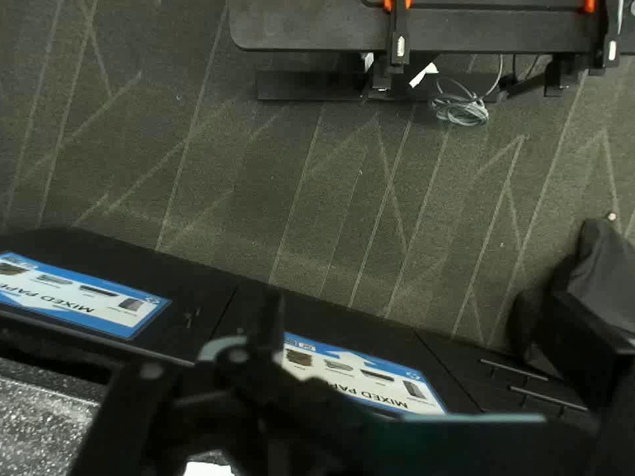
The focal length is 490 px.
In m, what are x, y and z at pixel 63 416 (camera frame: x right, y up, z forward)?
(-0.231, -0.163, 0.443)

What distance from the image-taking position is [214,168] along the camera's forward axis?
1.29m

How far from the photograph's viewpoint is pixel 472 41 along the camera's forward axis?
550 millimetres

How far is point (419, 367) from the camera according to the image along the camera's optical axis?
922 millimetres

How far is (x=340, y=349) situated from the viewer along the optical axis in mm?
880

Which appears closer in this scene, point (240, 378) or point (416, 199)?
point (240, 378)

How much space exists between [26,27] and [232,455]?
144.2cm

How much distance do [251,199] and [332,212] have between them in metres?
0.22

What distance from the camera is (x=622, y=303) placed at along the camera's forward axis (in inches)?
53.41

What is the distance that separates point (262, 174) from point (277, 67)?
28.2 centimetres

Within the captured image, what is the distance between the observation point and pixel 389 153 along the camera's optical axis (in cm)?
130.7

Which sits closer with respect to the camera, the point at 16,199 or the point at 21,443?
the point at 21,443

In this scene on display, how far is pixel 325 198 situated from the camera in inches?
51.70

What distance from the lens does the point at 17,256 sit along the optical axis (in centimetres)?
82.9

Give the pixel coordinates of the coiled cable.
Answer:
(463,109)

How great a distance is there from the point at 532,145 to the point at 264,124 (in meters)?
0.73

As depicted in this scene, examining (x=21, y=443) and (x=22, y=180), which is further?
(x=22, y=180)

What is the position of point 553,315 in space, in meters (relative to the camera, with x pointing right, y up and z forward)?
(0.075, -0.025, 0.153)

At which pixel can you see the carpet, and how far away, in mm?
(321,219), 1317 mm
